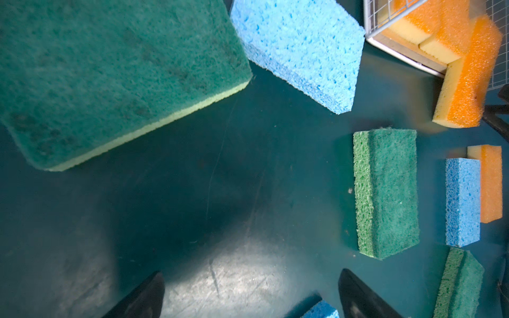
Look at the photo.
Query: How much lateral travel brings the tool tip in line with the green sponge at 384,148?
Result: right by 4.7 in
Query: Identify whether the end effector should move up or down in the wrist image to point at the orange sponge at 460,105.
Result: up
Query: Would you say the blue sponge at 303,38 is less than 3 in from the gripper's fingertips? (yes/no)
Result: no
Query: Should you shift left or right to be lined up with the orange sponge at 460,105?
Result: right
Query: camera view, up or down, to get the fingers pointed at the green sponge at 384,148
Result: up
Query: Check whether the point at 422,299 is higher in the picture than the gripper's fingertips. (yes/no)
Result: no
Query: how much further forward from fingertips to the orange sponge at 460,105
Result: 6.5 in
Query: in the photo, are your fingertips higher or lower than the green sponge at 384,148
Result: lower
